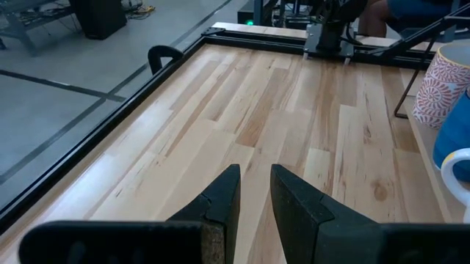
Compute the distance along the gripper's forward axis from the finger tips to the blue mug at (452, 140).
17.5 centimeters
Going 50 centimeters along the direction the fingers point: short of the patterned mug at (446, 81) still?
No
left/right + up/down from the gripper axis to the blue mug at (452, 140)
Right: 25.6 centimeters, down: 5.1 centimeters
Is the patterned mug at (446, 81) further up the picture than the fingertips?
Yes
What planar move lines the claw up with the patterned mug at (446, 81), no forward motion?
Right: 27.5 centimeters, up: 1.4 centimeters
